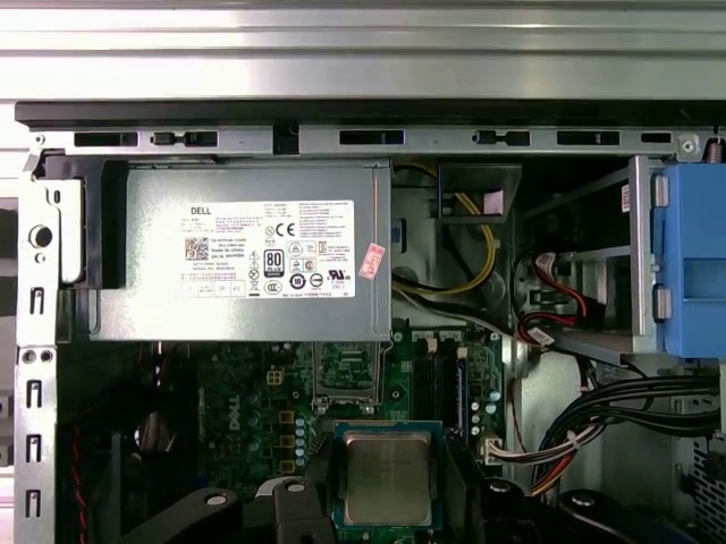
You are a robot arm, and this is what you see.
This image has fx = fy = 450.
depth of the point at (119,526)
=> 194 millimeters
What's the z-distance of the point at (540,125) from the camera?
=> 188 millimeters
Tell me how far into the scene the point at (312,296) sits, measured from the camera.
=> 197 millimeters
